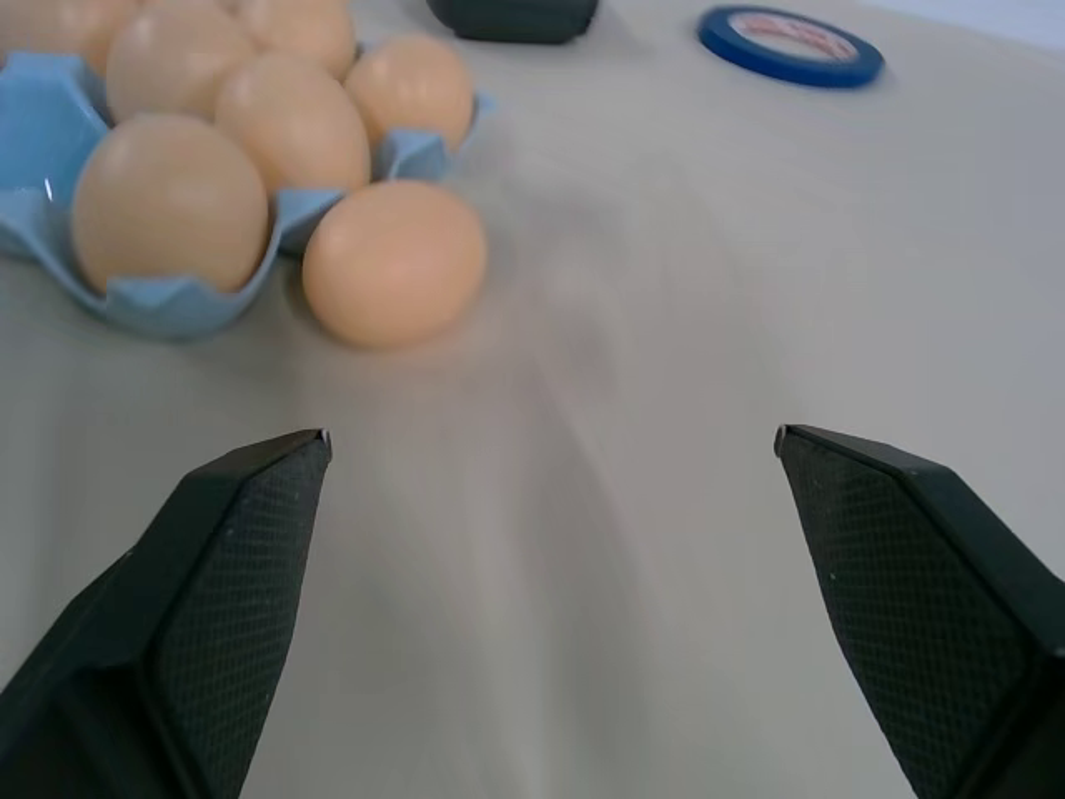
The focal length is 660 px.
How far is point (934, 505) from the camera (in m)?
0.07
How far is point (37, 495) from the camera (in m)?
0.14
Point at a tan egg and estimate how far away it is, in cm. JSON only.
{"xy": [172, 200], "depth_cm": 14.9}
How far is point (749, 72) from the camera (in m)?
0.40
